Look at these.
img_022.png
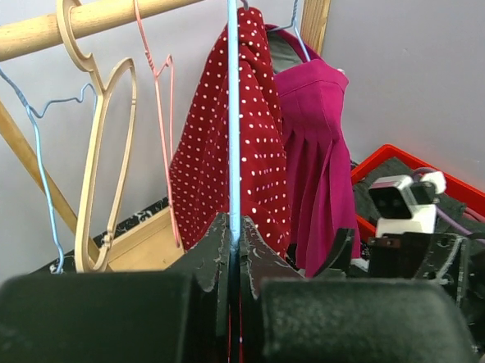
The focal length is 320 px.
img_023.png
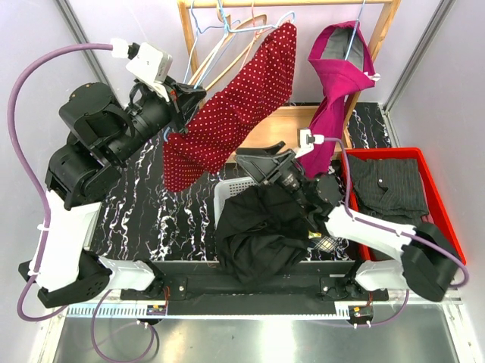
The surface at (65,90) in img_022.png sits 23 inches from the camera.
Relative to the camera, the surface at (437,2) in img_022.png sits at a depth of 26 inches.
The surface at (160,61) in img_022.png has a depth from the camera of 26 inches.
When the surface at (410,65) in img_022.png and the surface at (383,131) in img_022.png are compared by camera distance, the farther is the surface at (383,131) in img_022.png.
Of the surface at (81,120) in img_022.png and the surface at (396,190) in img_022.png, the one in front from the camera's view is the surface at (396,190) in img_022.png.
